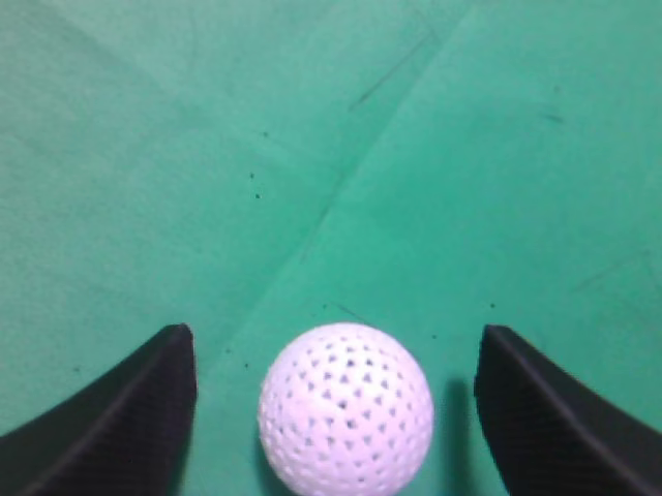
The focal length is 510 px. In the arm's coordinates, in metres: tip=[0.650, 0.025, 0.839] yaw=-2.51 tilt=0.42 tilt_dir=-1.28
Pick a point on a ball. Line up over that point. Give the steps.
Ball: at (345, 412)
Going straight down, the gripper lands at: (340, 364)
Gap right in the image ~ -0.002 m
Gap up in the image ~ -0.005 m
Image right, in the arm's axes = (cos(yaw), sin(yaw)) = (cos(-2.51), sin(-2.51)) = (-0.807, -0.590)
Image up, in the arm's axes = (-sin(yaw), cos(yaw)) = (0.590, -0.807)
Move = gap right * image right + gap up * image up = -0.002 * (-0.807, -0.590) + (-0.005) * (0.590, -0.807) = (-0.001, 0.005) m
Goal = tip + move = (0.650, 0.025) + (-0.001, 0.005) = (0.649, 0.030) m
Distance to move = sqrt((-0.001)**2 + 0.005**2) = 0.005 m
Lined up before moving (within 0.02 m)? 0.005 < 0.02, so yes
